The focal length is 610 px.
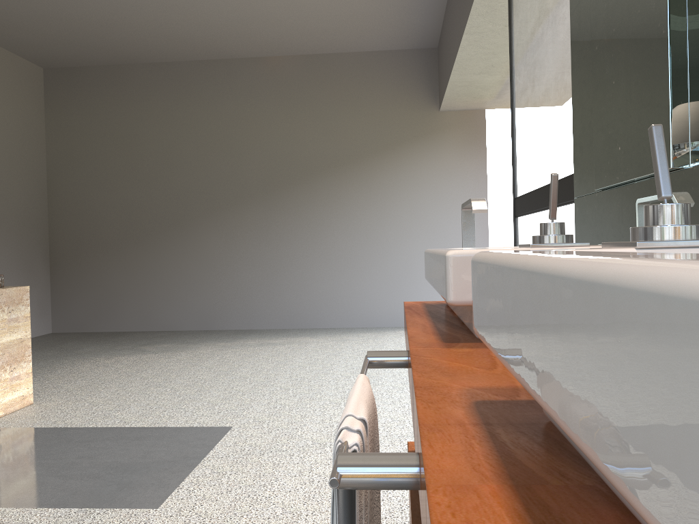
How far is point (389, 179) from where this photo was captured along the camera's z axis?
21.5 ft

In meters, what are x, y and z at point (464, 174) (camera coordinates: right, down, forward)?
(1.23, -0.88, 6.50)

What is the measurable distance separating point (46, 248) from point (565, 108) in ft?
18.9

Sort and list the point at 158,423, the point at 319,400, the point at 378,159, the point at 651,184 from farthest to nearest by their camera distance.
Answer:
the point at 378,159 → the point at 319,400 → the point at 158,423 → the point at 651,184

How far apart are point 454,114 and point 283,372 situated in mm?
3606

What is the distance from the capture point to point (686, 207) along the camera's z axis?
54 centimetres

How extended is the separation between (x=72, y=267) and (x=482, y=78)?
4.87 m

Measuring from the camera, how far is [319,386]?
3.82 m

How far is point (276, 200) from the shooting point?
21.9 feet

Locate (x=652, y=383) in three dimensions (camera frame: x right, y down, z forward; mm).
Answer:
(91, 38, 181)

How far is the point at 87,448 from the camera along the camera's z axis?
2.71 meters

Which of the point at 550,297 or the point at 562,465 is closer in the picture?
the point at 550,297

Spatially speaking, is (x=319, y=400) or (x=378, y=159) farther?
(x=378, y=159)

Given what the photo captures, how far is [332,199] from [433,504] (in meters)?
6.30

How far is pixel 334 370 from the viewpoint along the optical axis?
170 inches

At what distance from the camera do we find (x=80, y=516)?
2.01 metres

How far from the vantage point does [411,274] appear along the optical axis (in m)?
6.56

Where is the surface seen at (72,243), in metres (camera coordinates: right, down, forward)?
(-3.13, -0.14, 6.85)

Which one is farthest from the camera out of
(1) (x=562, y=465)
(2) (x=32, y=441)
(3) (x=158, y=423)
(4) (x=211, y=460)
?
(3) (x=158, y=423)

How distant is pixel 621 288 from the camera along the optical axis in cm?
20

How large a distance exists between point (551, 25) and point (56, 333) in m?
6.31

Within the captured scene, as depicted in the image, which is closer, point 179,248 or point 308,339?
point 308,339

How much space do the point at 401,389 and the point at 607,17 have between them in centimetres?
272
